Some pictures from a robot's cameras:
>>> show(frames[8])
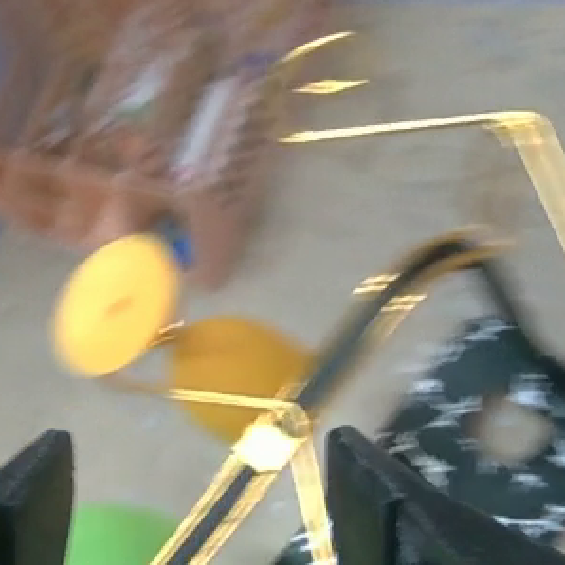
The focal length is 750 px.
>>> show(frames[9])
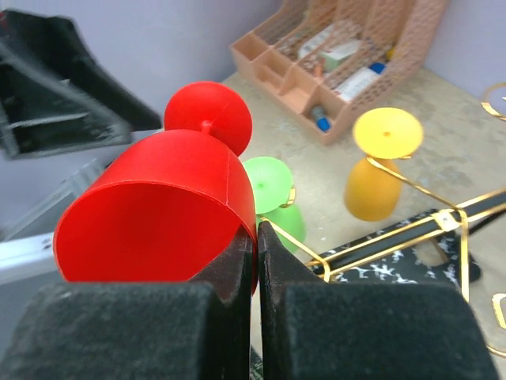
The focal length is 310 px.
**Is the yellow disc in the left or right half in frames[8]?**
left

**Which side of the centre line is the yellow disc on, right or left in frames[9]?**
right

